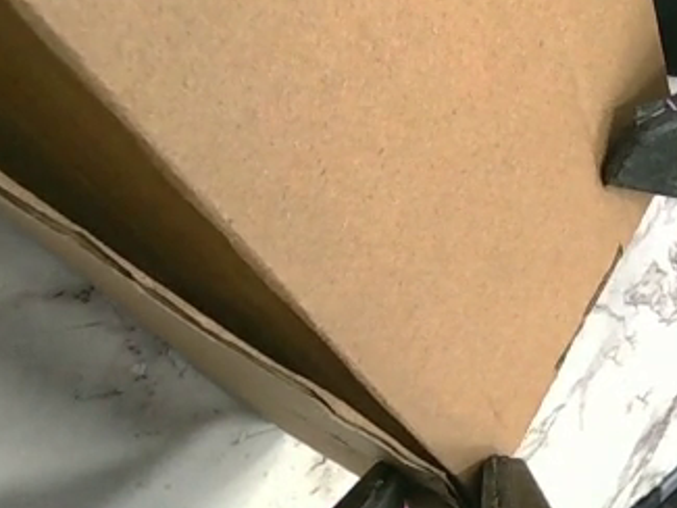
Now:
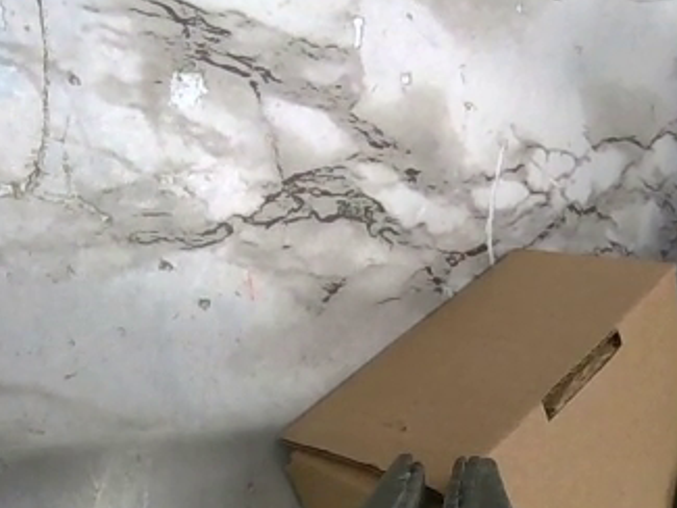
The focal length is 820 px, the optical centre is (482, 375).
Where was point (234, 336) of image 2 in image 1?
out of view
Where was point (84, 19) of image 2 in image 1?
out of view
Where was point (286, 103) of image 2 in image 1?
out of view
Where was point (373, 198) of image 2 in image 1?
out of view
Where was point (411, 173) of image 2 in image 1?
out of view
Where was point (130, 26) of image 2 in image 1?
out of view
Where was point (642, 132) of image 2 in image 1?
out of view
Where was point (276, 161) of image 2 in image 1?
out of view
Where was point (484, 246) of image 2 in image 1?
out of view
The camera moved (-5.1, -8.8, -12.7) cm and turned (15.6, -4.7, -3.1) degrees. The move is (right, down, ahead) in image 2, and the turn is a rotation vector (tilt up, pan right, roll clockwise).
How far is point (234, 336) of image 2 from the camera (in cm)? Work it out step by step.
In image 1: out of view, so can't triangulate
Estimated depth ≈ 16.7 cm
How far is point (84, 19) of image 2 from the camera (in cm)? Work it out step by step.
In image 1: out of view, so can't triangulate
Estimated depth ≈ 13.5 cm
